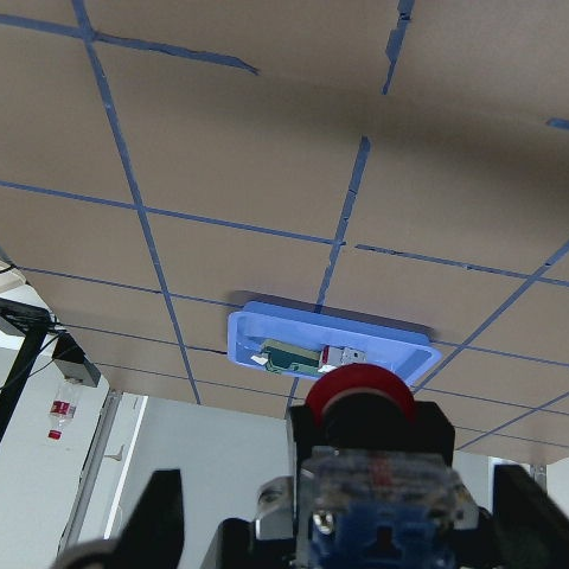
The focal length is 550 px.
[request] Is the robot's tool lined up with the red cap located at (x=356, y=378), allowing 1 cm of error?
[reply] No
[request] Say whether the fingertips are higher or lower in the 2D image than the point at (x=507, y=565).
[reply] Higher
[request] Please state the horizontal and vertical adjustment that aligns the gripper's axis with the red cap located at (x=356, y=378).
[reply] Right 0.9 cm / up 2.3 cm
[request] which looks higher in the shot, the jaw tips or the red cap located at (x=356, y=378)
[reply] The red cap located at (x=356, y=378)
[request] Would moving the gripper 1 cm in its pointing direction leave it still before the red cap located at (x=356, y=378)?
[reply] Yes
